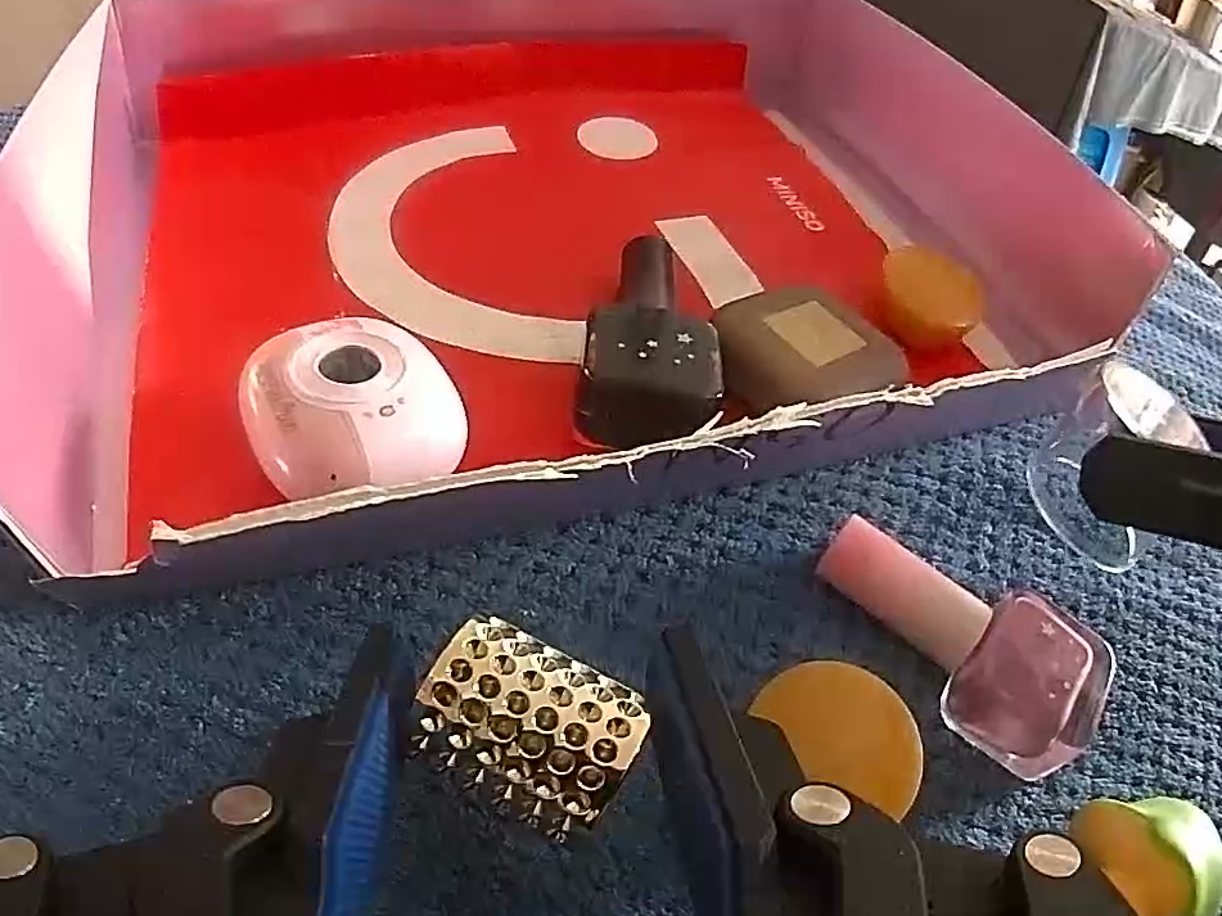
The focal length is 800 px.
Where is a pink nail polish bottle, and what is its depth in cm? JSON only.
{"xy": [982, 646], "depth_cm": 14.8}
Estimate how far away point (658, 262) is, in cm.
22.5
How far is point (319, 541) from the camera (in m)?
0.14
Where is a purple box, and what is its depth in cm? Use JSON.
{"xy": [18, 351], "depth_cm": 14.7}
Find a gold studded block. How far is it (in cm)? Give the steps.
Pixel: (532, 743)
Edge pixels: (432, 664), (622, 781)
Span in the image = sqrt((622 - 432)^2 + (781 - 664)^2) = 223 px
Real span: about 3.2 cm
Depth = focal length * real span / span in the image = 800 * 3.2 / 223 = 11.5 cm
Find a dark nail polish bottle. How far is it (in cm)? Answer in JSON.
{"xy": [648, 357], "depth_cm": 18.7}
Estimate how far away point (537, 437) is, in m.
0.20
